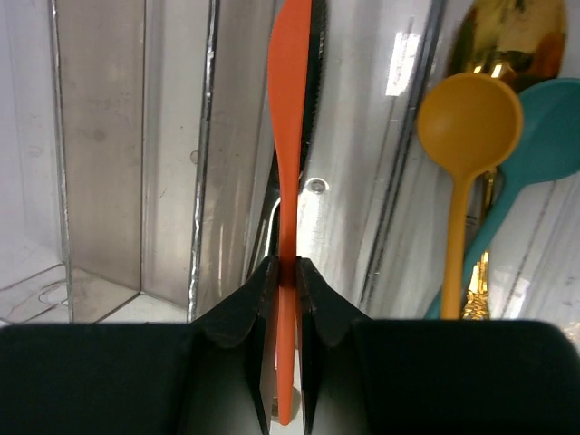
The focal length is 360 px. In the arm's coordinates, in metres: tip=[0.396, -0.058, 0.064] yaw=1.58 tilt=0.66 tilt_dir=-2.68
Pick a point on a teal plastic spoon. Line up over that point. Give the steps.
Teal plastic spoon: at (553, 127)
Where the gripper would land: (286, 266)
Error right in the picture ≈ 0.099 m
Error up in the picture ≈ 0.056 m
Picture right, in the arm's axes = (cos(yaw), sin(yaw)) = (cos(1.58), sin(1.58)) = (-0.009, 1.000)
Picture up, in the arm's axes = (-sin(yaw), cos(yaw)) = (-1.000, -0.009)
Move = error right · picture right + error up · picture up = 0.099 · (-0.009, 1.000) + 0.056 · (-1.000, -0.009) = (-0.057, 0.098) m
Goal = tip + move = (0.396, -0.058) + (-0.057, 0.098) = (0.339, 0.040) m
Length of the move = √((-0.057)² + 0.098²) = 0.113 m
Lined up before moving (within 0.02 m)? 0.113 ≥ 0.02, so no
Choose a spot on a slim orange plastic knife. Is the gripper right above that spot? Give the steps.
Slim orange plastic knife: at (290, 109)
Where the gripper would land: (286, 266)
Error right in the picture ≈ 0.004 m
Error up in the picture ≈ 0.063 m
Picture right, in the arm's axes = (cos(yaw), sin(yaw)) = (cos(1.58), sin(1.58)) = (-0.009, 1.000)
Picture up, in the arm's axes = (-sin(yaw), cos(yaw)) = (-1.000, -0.009)
Move = error right · picture right + error up · picture up = 0.004 · (-0.009, 1.000) + 0.063 · (-1.000, -0.009) = (-0.063, 0.003) m
Goal = tip + move = (0.396, -0.058) + (-0.063, 0.003) = (0.333, -0.055) m
Length of the move = √((-0.063)² + 0.003²) = 0.063 m
Lined up (within 0.02 m)? 0.063 ≥ 0.02, so no
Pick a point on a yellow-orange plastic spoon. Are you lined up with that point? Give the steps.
Yellow-orange plastic spoon: at (468, 122)
Where the gripper would land: (286, 266)
Error right in the picture ≈ 0.068 m
Error up in the picture ≈ 0.057 m
Picture right, in the arm's axes = (cos(yaw), sin(yaw)) = (cos(1.58), sin(1.58)) = (-0.009, 1.000)
Picture up, in the arm's axes = (-sin(yaw), cos(yaw)) = (-1.000, -0.009)
Move = error right · picture right + error up · picture up = 0.068 · (-0.009, 1.000) + 0.057 · (-1.000, -0.009) = (-0.058, 0.067) m
Goal = tip + move = (0.396, -0.058) + (-0.058, 0.067) = (0.338, 0.009) m
Length of the move = √((-0.058)² + 0.067²) = 0.089 m
Lined up (within 0.02 m)? 0.089 ≥ 0.02, so no
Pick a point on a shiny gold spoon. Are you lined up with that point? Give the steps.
Shiny gold spoon: at (503, 37)
Where the gripper would land: (286, 266)
Error right in the picture ≈ 0.074 m
Error up in the picture ≈ 0.088 m
Picture right, in the arm's axes = (cos(yaw), sin(yaw)) = (cos(1.58), sin(1.58)) = (-0.009, 1.000)
Picture up, in the arm's axes = (-sin(yaw), cos(yaw)) = (-1.000, -0.009)
Move = error right · picture right + error up · picture up = 0.074 · (-0.009, 1.000) + 0.088 · (-1.000, -0.009) = (-0.089, 0.073) m
Goal = tip + move = (0.396, -0.058) + (-0.089, 0.073) = (0.307, 0.015) m
Length of the move = √((-0.089)² + 0.073²) = 0.115 m
Lined up (within 0.02 m)? 0.115 ≥ 0.02, so no
